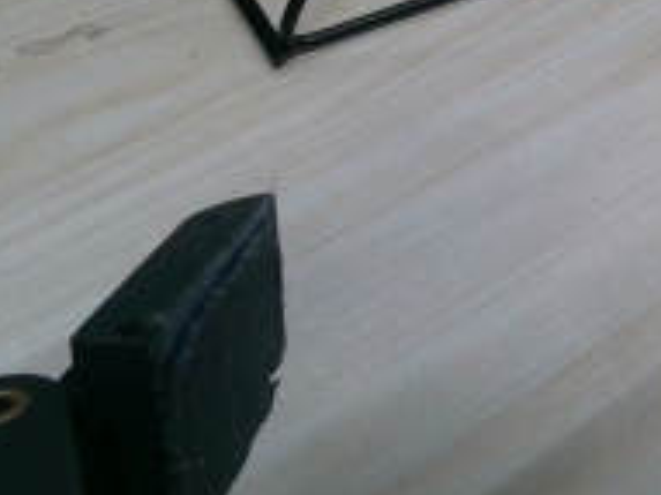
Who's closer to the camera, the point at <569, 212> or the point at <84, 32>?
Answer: point at <569, 212>
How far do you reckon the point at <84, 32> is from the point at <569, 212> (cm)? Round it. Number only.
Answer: 12
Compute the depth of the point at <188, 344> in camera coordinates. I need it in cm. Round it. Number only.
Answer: 7
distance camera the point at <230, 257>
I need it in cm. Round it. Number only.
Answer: 8
